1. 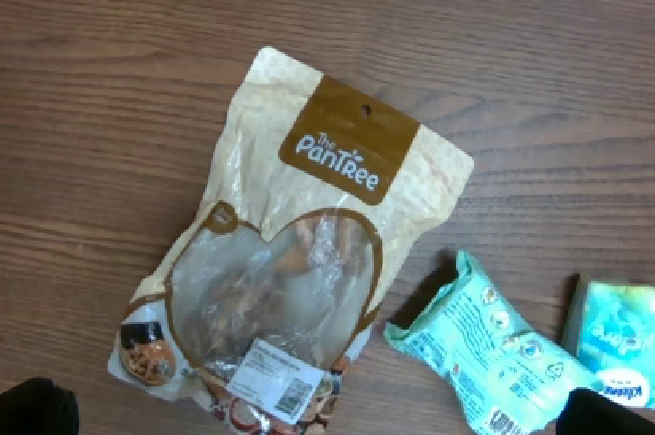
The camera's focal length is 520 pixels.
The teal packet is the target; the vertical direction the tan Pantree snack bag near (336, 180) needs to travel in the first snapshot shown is down.
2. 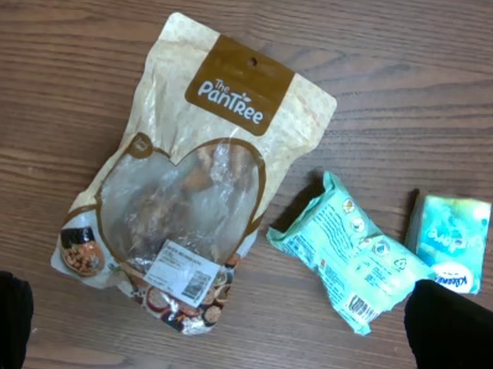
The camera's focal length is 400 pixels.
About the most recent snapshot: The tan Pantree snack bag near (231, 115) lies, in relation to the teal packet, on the left side of it in the image.
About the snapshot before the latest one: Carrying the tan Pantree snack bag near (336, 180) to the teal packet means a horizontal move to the right in the frame.
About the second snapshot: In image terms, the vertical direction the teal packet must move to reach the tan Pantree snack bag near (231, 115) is up.
